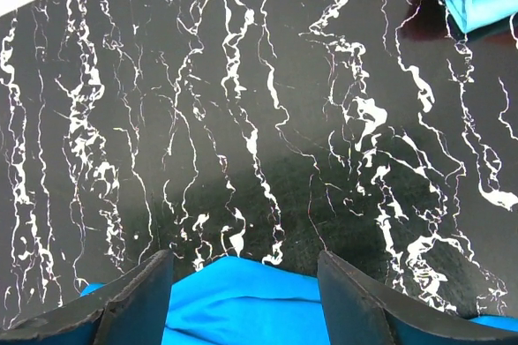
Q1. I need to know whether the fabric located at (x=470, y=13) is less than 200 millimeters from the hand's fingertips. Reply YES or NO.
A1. NO

